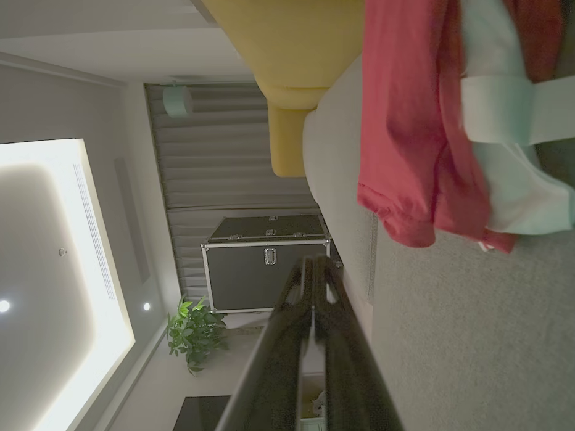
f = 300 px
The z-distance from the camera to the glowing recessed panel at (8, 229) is 2.28m.
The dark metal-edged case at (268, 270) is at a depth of 2.86m.
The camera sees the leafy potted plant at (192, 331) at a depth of 3.29m.
